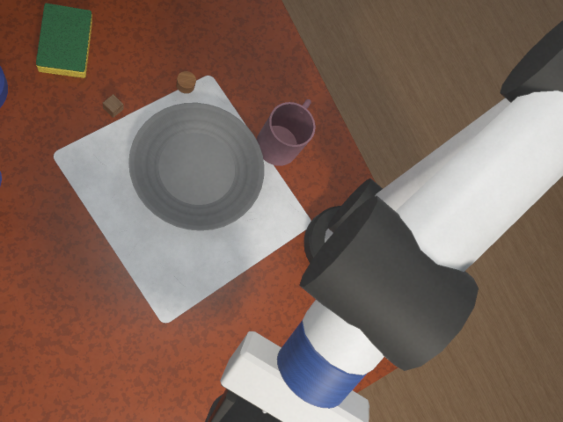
The estimated depth of the cylinder at (186, 82) from the camera is 35.8 inches.
The distance between the lens and the sponge at (64, 40) is 34.0 inches.
The depth at the cube at (113, 105) is 33.9 inches.
The actual distance between the sponge at (64, 40) and the plate at (196, 166) is close to 11.3 inches.
Out of the surface at (504, 70) and the plate at (196, 166), the one further from the camera is the surface at (504, 70).
Looking through the camera, the surface at (258, 193) is about 35.1 inches away.
The camera is separated from the surface at (383, 364) by 35.5 inches.
Between the surface at (447, 134) and the surface at (85, 165), the one more in the foreground is the surface at (85, 165).
